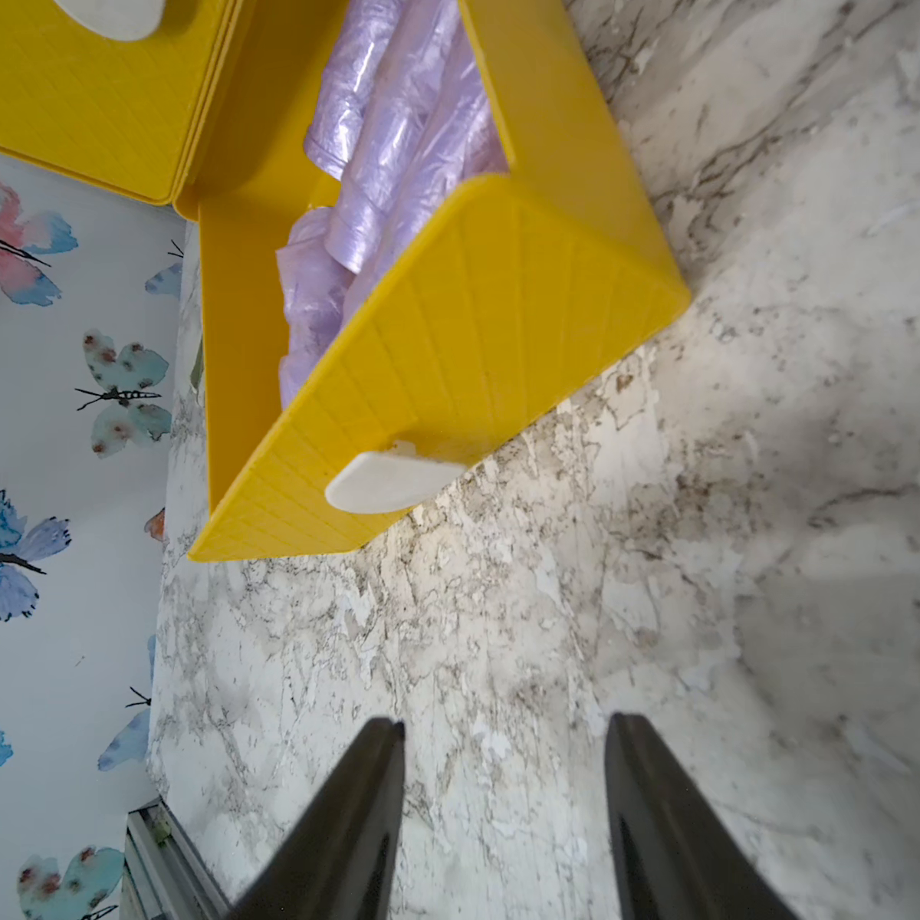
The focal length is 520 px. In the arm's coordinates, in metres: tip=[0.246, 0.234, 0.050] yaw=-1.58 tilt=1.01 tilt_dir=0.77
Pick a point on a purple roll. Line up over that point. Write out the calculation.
Purple roll: at (341, 68)
Going straight down, the gripper lands at: (636, 706)
Offset right in the image: about -0.086 m
Offset up in the image: about 0.201 m
Image right, in the arm's axes = (cos(yaw), sin(yaw)) = (cos(-1.58), sin(-1.58)) = (-0.009, -1.000)
Image up, in the arm's axes = (-sin(yaw), cos(yaw)) = (1.000, -0.009)
Move = offset right * image right + offset up * image up = -0.086 * (-0.009, -1.000) + 0.201 * (1.000, -0.009) = (0.202, 0.084) m
New position = tip + move = (0.246, 0.234) + (0.202, 0.084) = (0.448, 0.318) m
Distance to move = sqrt(0.202^2 + 0.084^2) = 0.219 m
Already lined up (within 0.02 m)? 0.219 >= 0.02, so no
